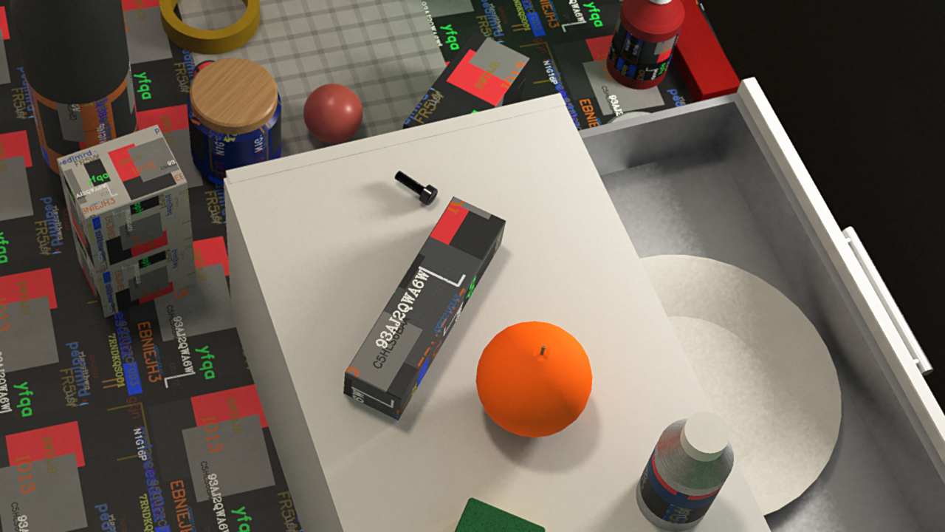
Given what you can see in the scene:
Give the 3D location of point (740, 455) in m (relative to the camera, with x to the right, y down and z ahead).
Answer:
(0.213, 0.150, 1.221)

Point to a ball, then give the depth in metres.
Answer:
[333, 113], 1.438 metres

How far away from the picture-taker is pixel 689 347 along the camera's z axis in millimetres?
1268

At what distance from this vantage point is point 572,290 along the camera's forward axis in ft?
3.86

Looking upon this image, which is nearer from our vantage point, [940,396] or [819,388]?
[819,388]

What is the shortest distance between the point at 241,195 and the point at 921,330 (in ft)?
2.49

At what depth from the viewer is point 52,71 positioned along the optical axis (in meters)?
1.25

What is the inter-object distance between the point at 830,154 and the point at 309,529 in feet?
2.56

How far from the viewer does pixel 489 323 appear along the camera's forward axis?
115.4cm

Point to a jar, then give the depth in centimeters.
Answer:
(233, 117), 136.6 centimeters

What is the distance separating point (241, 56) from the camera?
1.53m

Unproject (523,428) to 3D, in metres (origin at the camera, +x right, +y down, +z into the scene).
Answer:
(0.035, 0.112, 1.066)

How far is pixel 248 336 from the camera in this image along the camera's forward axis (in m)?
1.30

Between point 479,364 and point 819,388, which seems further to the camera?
point 819,388

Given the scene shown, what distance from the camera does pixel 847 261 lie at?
123.5cm

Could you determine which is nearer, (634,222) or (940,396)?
(634,222)

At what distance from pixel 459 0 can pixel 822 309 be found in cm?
54.3

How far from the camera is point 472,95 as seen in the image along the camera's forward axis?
1435 millimetres

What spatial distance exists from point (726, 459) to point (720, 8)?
999 mm
